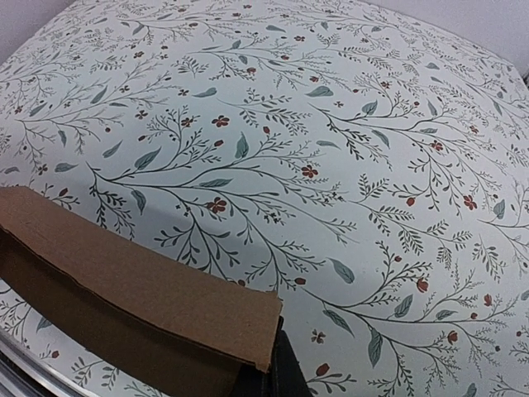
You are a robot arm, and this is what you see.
Query: Is the white floral-printed table cover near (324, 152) less than 29 centimeters away from the gripper tips or not?
Result: yes
